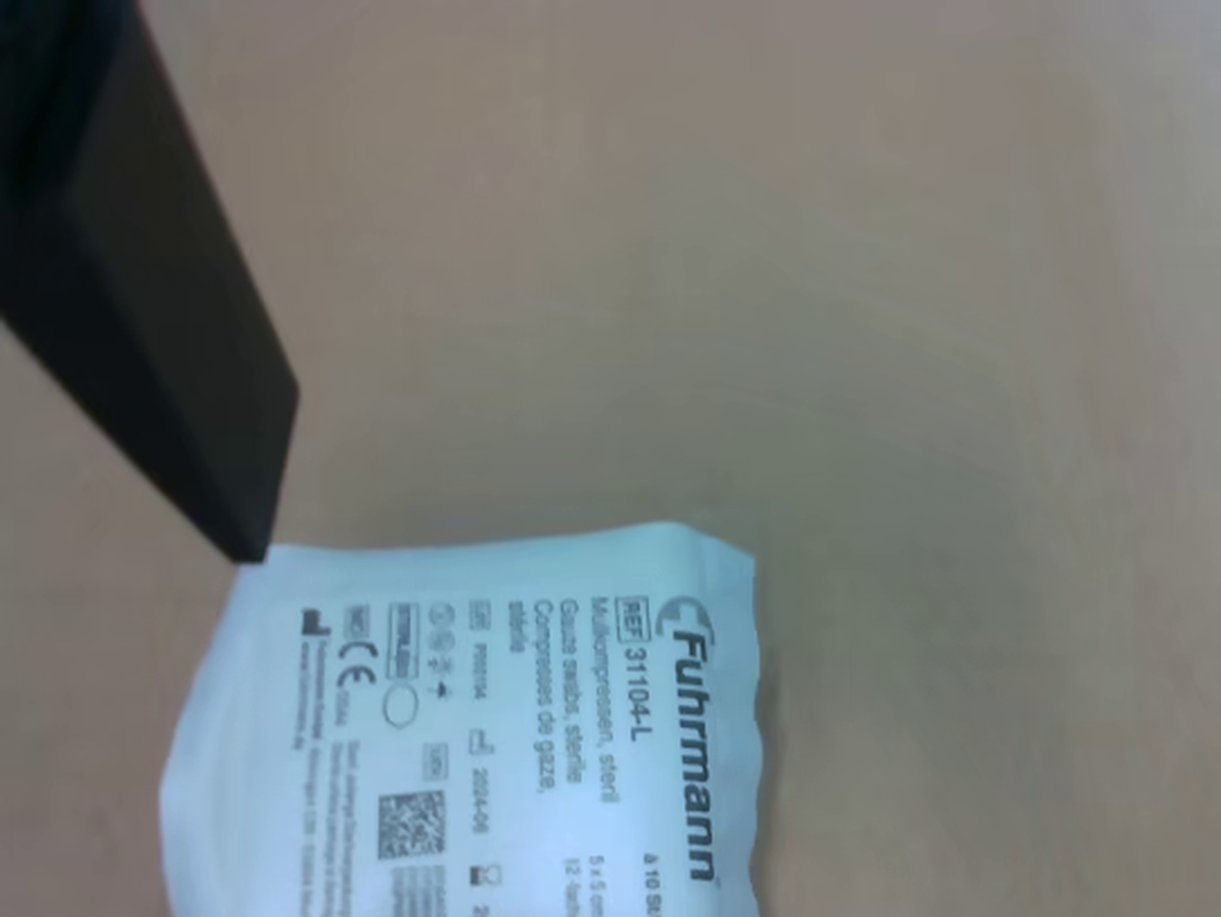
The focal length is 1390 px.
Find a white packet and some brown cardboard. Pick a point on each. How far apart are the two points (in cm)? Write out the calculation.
White packet: pixel (442, 834), depth ~ 18.1 cm
Brown cardboard: pixel (888, 294), depth ~ 28.0 cm
Offset in the image plane ~ 11.2 cm
Depth offset = 28.0 - 18.1 = 9.9 cm
Total distance = sqrt(offset in the image plane**2 + depth offset**2) = sqrt(11.2**2 + 9.9**2) = 14.9 cm
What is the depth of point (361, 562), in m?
0.20
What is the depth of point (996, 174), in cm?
30.0
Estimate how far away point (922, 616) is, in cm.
24.2
